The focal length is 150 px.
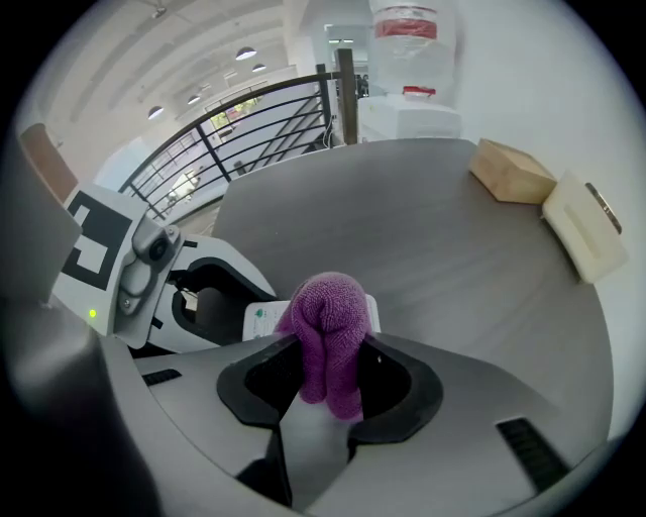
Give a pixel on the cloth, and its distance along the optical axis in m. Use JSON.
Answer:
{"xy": [328, 339], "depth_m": 0.081}

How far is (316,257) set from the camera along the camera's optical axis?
0.189 metres

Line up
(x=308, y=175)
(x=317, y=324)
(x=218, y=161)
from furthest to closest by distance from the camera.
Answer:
1. (x=218, y=161)
2. (x=308, y=175)
3. (x=317, y=324)

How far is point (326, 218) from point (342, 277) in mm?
145

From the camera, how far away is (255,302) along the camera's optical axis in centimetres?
14.8

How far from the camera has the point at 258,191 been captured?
0.970 feet

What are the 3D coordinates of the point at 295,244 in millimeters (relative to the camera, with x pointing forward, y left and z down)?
(205, 47, -14)

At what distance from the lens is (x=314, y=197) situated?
253 millimetres

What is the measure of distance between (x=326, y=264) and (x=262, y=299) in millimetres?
82

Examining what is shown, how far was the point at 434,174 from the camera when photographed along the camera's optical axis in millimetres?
251

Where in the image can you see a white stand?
[409,119]

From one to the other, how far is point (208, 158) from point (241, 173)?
0.597 m

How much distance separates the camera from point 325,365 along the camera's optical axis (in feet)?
0.264

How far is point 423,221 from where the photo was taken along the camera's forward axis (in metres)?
0.195

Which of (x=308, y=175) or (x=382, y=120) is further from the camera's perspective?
(x=382, y=120)

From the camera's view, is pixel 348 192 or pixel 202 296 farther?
pixel 348 192

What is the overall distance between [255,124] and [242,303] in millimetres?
2828

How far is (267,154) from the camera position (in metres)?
2.176

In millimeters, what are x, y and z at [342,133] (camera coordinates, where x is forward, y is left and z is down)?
(1649, -168, -1565)

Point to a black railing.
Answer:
(252, 132)

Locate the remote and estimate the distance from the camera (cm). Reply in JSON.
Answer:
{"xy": [265, 317], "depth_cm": 13.7}
